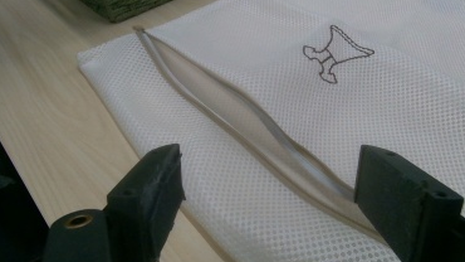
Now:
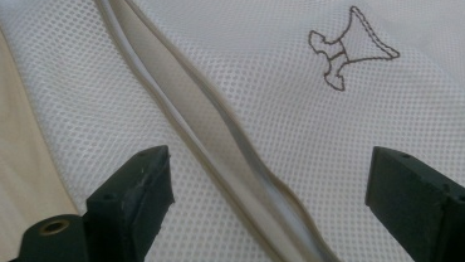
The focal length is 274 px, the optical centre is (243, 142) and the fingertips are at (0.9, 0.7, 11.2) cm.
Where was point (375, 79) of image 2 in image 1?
[359, 72]
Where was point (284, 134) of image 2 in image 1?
[297, 116]
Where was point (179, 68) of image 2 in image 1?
[214, 86]
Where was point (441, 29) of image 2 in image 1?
[409, 30]
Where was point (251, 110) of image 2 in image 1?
[271, 101]
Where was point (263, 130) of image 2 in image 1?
[282, 114]
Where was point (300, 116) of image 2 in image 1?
[307, 104]
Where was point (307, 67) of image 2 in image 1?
[306, 70]
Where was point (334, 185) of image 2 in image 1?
[343, 148]
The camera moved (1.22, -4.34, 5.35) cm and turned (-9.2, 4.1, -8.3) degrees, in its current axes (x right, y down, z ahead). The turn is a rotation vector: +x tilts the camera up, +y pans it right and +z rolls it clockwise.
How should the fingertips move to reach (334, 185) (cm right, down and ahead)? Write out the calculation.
Match in image 1: (343, 148)
Lens distortion: small
Corrected for the turn = (343, 148) rotated by (9.2, -4.1, 8.3) degrees = (323, 117)
Shift in y = 117 − 185 = -68 px
Pixels from centre = 117 − 142 = -25 px
Depth = (focal length × move down − pixels from centre × move ahead) ÷ shift = (274 × (-4.34) − (-25) × 5.35) ÷ (-68) = (-1189.16 − (-133.75)) ÷ (-68) = -1055.41 ÷ (-68) = 15.5 cm
Right of the camera = (x − centre x) × depth ÷ focal length = (334 − 243) × 15.5 ÷ 274 = 5.1 cm
Down from the camera = (y − centre y) × depth ÷ focal length = (185 − 142) × 15.5 ÷ 274 = 2.4 cm
Offset = (right, down, depth) − fingertips = (5.1, 2.4, 15.5) − (0.9, 0.7, 11.2) = (4.2, 1.7, 4.3) cm
Between the fingers? no
